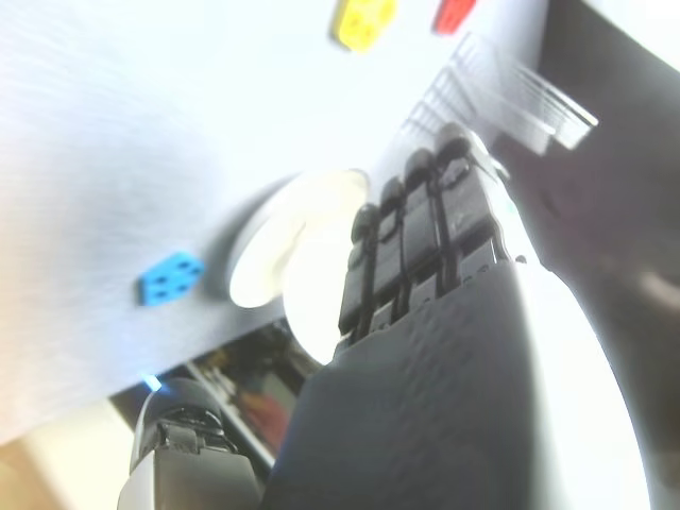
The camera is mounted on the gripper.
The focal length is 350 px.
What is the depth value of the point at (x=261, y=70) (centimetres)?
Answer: 19.8
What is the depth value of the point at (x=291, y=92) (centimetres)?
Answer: 22.8
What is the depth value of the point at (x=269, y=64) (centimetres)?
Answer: 19.9
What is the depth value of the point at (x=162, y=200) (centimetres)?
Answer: 21.0
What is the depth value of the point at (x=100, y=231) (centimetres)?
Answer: 19.3
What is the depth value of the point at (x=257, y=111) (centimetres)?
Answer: 21.7
